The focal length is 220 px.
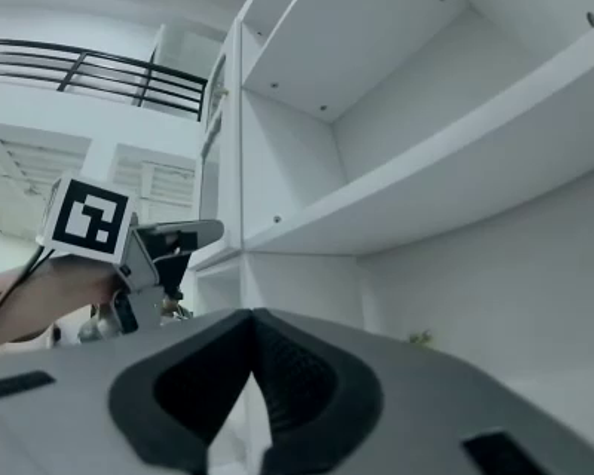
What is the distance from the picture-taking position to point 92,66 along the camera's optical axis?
1289 millimetres

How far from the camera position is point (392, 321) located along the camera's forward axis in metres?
0.377

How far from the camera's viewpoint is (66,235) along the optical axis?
11.6 cm

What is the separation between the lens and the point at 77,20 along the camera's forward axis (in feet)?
4.175

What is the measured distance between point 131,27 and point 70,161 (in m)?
2.341

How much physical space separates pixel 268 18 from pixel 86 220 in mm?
677

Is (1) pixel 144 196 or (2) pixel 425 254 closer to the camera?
(2) pixel 425 254

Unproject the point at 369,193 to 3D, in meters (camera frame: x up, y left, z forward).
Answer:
(0.028, -0.049, 0.149)

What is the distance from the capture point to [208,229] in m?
0.234

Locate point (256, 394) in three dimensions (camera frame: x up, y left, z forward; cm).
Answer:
(-20.1, 4.3, 26.1)

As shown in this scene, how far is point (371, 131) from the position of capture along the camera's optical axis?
0.422m

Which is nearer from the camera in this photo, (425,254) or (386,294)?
(425,254)

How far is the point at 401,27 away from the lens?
0.273m

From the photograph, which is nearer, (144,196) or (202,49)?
(144,196)

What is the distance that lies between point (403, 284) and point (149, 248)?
369 millimetres

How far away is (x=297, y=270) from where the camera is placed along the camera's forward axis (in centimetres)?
33.3

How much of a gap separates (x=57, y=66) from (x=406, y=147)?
10.619 ft

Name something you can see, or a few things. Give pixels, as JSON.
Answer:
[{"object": "shelves", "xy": [467, 164]}]
